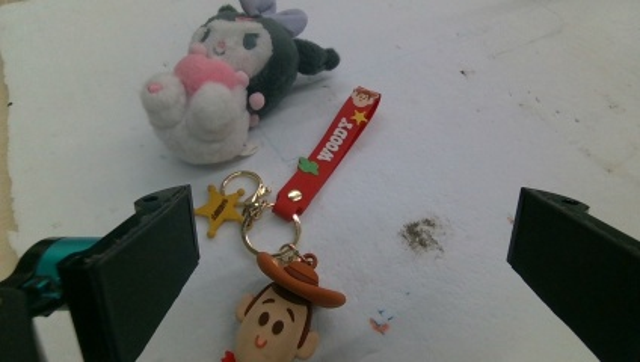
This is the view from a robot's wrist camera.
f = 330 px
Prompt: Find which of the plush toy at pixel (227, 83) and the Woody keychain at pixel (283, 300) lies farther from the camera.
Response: the plush toy

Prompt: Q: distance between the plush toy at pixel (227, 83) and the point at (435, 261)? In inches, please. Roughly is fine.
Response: 6 in

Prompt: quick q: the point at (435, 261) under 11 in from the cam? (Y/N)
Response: Y

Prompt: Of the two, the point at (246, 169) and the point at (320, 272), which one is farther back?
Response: the point at (246, 169)

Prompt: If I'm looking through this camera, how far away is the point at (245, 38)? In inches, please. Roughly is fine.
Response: 7 in

